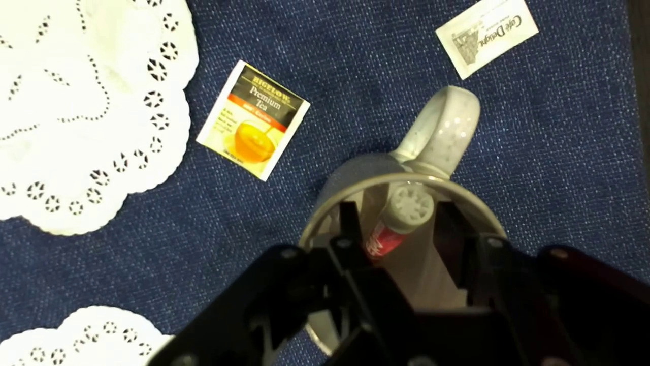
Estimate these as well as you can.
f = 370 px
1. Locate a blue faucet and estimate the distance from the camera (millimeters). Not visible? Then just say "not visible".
not visible
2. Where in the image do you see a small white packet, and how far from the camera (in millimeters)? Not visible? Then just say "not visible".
[487, 35], 245 millimetres
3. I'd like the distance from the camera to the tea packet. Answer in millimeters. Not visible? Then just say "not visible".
257 millimetres
